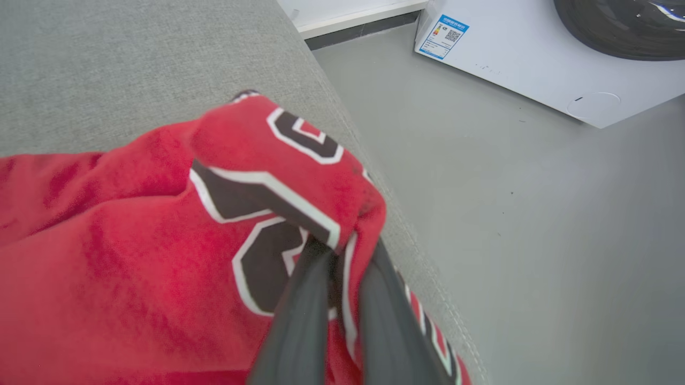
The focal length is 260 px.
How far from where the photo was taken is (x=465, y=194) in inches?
26.86

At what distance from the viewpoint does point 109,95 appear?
15.5 centimetres

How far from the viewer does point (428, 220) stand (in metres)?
0.63

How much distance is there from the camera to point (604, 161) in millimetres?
813

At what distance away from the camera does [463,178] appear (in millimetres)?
693

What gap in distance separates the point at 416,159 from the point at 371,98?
0.20 meters

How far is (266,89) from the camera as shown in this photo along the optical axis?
7.33 inches

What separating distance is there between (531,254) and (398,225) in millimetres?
688

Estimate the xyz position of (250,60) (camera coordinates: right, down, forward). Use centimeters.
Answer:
(-6.7, -9.5, 19.1)

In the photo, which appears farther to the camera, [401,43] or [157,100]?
[401,43]

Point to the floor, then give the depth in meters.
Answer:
(535, 214), 0.710 meters

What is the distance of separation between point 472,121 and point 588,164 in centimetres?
42.7

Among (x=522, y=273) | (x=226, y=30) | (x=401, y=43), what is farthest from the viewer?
(x=401, y=43)

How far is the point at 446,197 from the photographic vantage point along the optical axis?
0.67m

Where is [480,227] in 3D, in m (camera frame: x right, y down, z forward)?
(0.358, 0.099, 0.667)

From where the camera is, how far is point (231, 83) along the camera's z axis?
17.9 centimetres

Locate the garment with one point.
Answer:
(134, 241)

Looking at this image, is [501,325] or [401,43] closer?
[501,325]

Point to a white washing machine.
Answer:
[535,58]

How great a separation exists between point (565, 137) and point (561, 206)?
0.788 ft
